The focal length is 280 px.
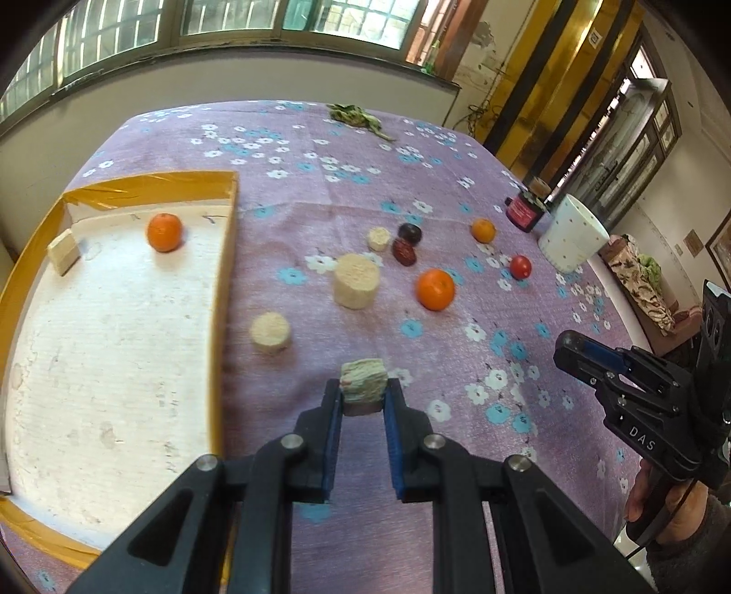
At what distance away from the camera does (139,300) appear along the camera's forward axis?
0.559ft

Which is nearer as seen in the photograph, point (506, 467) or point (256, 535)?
point (256, 535)

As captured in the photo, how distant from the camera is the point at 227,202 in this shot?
0.247m

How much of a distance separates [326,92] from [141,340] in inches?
49.52

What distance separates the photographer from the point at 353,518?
13.8 cm

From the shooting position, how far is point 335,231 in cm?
26.5

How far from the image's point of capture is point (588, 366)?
14.2cm

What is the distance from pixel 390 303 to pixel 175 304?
17.4 centimetres

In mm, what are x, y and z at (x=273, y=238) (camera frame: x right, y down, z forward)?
(-79, -69, 239)

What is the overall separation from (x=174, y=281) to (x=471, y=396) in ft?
0.843

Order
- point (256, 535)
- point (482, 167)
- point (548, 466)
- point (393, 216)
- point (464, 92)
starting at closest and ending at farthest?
point (256, 535) < point (548, 466) < point (393, 216) < point (482, 167) < point (464, 92)

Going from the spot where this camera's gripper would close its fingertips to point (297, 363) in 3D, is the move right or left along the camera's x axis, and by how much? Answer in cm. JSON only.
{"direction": "left", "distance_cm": 4.3}

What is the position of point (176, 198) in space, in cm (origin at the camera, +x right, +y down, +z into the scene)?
(-19.0, -12.0, 22.4)

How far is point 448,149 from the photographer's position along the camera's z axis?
526 millimetres

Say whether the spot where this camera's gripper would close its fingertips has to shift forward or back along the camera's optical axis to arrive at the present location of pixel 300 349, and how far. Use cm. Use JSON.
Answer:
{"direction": "forward", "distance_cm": 6.2}

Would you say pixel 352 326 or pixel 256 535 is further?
pixel 352 326

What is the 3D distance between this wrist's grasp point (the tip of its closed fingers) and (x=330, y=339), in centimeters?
7.8

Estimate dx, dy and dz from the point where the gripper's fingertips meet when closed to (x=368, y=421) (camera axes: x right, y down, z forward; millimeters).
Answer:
(5, 36, 46)

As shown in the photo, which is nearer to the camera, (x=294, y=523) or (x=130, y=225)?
(x=294, y=523)

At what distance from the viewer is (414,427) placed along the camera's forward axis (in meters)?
0.086

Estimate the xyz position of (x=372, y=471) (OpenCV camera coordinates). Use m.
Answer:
(0.007, 0.099, 0.158)

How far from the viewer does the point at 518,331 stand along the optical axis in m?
0.264

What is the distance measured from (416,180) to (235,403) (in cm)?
37.7

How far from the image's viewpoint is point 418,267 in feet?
0.884

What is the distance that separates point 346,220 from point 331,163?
0.442ft

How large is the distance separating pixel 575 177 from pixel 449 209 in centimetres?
230.4

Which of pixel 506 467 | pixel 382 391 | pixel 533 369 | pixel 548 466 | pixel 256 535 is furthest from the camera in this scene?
pixel 533 369
